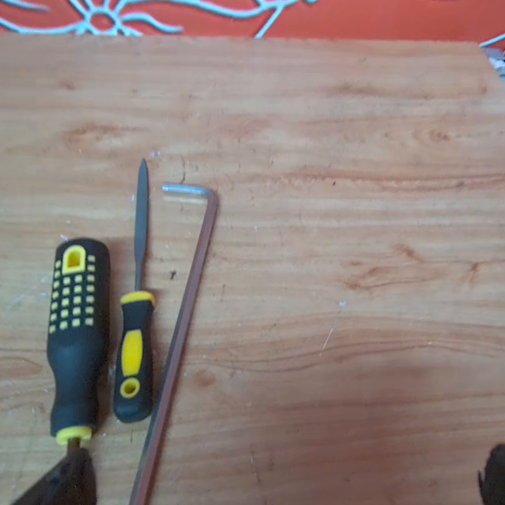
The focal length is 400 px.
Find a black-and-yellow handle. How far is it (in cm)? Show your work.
Position in the image: (134, 354)
Edge pixels: (132, 422), (135, 291)
Apparent span = sqrt((135 - 132)^2 + (422 - 291)^2) = 131 px
Physical span: about 6.1 cm
Distance from the camera = focal length * physical span / apparent span = 400 * 6.1 / 131 = 18.6 cm
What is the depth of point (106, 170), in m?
0.288
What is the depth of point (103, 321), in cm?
19.5
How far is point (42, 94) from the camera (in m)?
0.339
